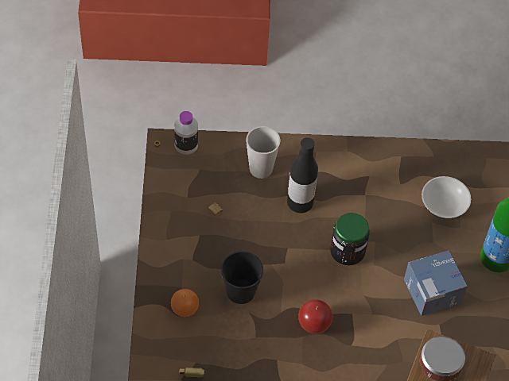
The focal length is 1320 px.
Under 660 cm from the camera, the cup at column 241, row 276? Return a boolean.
true
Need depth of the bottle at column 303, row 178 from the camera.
286 cm
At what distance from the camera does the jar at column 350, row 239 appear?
282 cm
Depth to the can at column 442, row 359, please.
256 cm
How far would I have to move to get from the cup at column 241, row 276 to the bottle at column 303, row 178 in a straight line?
25 cm
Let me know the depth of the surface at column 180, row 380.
274 cm
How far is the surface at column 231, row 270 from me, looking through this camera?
284 cm
